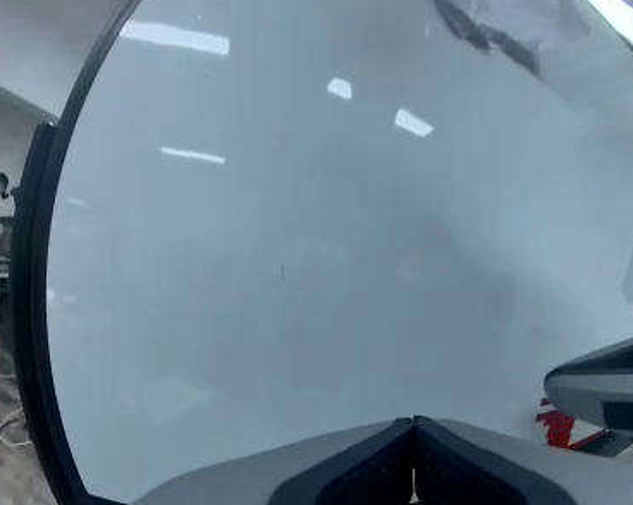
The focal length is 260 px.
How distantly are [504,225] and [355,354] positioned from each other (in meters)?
0.182

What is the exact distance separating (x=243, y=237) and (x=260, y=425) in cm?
14.3

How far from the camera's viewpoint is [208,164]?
194 mm

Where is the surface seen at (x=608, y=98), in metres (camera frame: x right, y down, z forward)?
(0.438, -0.287, 0.227)

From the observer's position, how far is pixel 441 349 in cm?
19.2

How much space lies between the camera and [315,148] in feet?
0.648

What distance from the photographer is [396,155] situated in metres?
0.200

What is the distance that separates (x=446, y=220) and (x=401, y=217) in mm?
41

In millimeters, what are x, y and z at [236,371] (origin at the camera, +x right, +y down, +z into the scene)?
(-63, 86, 187)

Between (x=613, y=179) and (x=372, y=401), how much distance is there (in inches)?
17.61

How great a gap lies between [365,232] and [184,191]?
0.135 meters

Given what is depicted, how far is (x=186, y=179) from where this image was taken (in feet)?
0.632

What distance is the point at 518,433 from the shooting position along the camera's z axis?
18.9cm

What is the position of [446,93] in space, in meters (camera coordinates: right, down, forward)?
(0.109, -0.153, 0.206)

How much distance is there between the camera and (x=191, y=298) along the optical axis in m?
0.188

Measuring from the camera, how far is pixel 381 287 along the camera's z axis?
0.635 feet

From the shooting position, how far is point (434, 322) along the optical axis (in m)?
0.194

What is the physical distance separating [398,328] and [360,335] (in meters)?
0.031
